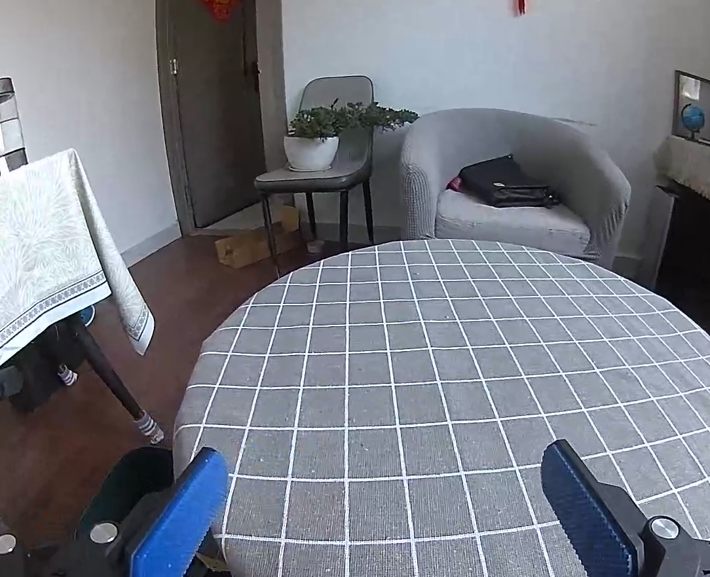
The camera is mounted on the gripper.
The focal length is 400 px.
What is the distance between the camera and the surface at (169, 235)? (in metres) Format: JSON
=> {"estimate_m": 2.353}
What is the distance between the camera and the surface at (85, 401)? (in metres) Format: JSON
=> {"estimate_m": 1.036}
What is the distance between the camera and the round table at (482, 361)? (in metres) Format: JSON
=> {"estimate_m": 0.290}
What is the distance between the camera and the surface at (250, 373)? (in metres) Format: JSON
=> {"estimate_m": 0.295}
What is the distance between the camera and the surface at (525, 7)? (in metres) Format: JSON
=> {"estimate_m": 1.252}
